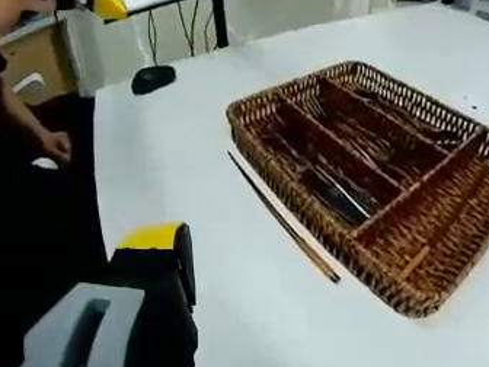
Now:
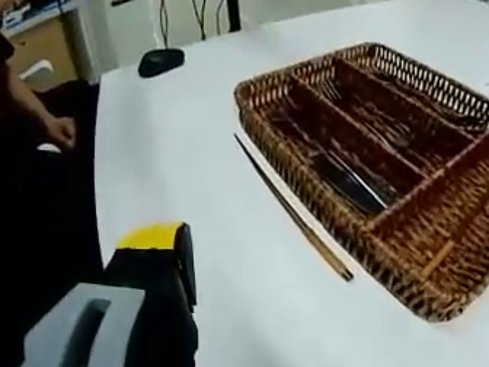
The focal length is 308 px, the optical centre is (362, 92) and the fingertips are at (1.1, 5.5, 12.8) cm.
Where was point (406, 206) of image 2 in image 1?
[386, 216]
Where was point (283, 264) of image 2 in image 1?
[277, 269]
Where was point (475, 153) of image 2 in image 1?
[449, 166]
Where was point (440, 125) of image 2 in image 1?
[417, 141]
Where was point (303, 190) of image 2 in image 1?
[293, 202]
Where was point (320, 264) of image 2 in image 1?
[310, 269]
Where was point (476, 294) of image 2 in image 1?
[448, 293]
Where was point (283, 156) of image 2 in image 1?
[274, 172]
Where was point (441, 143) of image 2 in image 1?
[419, 157]
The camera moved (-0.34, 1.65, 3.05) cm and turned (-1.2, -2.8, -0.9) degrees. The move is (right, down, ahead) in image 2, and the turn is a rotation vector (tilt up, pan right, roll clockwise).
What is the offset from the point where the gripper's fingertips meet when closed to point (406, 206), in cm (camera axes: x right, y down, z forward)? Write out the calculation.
Match in image 1: (386, 216)
Lens distortion: small
Without the rotation = (386, 216) rotated by (1.2, 2.8, 0.9) degrees = (399, 210)
Shift in x = 399 - 406 = -7 px, too small to triangulate
Depth by eye ≈ 25.0 cm
Right of the camera ≈ 3.8 cm
Down from the camera ≈ 9.7 cm
Offset = (right, down, depth) - fingertips = (3.8, 9.7, 25.0) - (1.1, 5.5, 12.8) = (2.7, 4.2, 12.2) cm
Between the fingers? no
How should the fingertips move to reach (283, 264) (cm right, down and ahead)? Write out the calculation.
Match in image 1: (277, 269)
Lens distortion: too large to triangulate
Depth by eye ≈ 23.2 cm
Right of the camera ≈ -7.0 cm
Down from the camera ≈ 15.0 cm
Offset = (right, down, depth) - fingertips = (-7.0, 15.0, 23.2) - (1.1, 5.5, 12.8) = (-8.1, 9.5, 10.4) cm
Between the fingers? no
